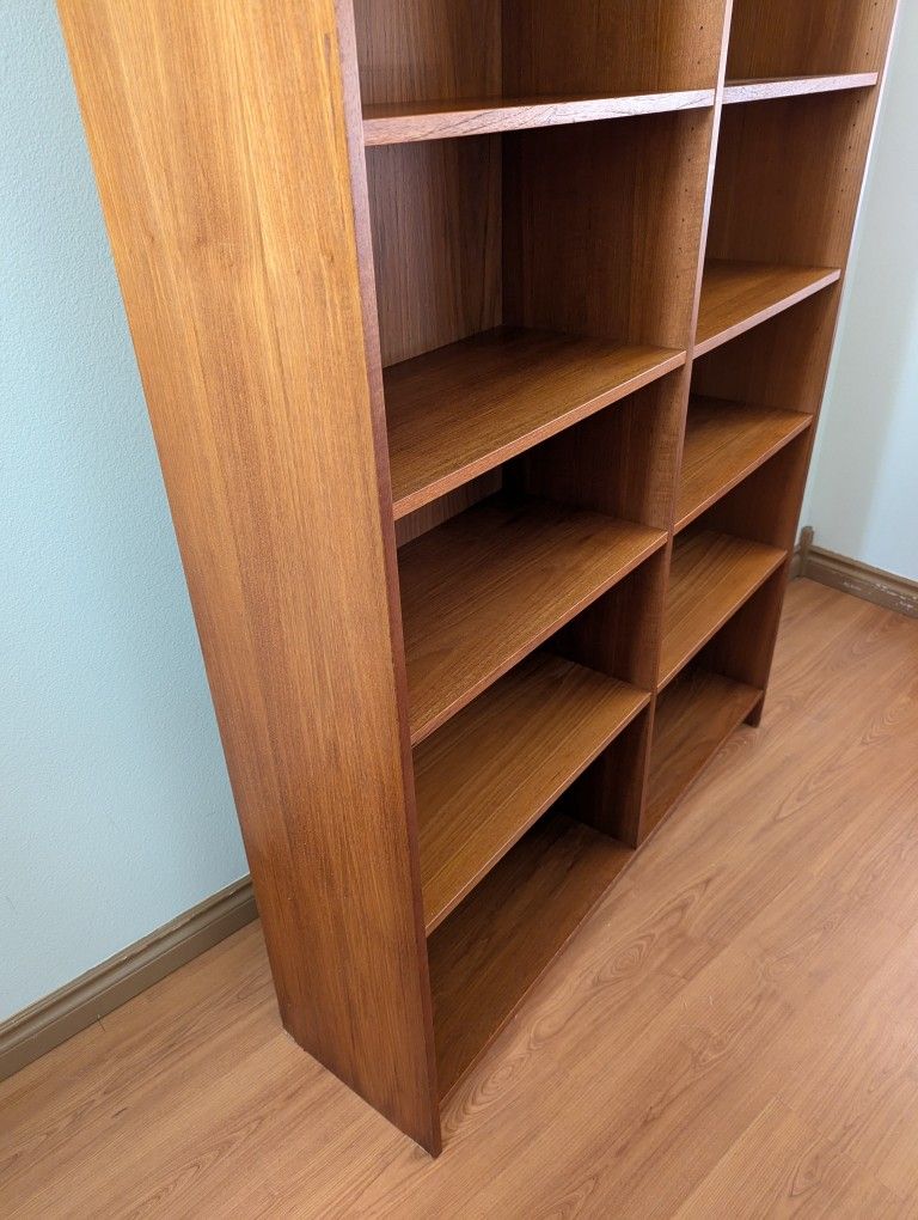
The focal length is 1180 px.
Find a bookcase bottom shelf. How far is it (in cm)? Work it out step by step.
Pixel: (513, 934)
Edge pixels: (440, 1093), (587, 828)
Span in the image = √((587 - 440)² + (1093 - 828)²) = 303 px
Actual span ≈ 50.2 cm
Distance from the camera = focal length × actual span / span in the image = 1180 × 50.2 / 303 = 195.5 cm
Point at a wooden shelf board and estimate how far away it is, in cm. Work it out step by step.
Pixel: (512, 114)
Edge pixels: (363, 126), (713, 97)
Span in the image = √((713 - 363)² + (126 - 97)²) = 351 px
Actual span ≈ 36.9 cm
Distance from the camera = focal length × actual span / span in the image = 1180 × 36.9 / 351 = 124.1 cm
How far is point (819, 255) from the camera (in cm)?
198.8
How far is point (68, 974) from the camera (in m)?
1.830
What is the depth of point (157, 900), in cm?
190.1
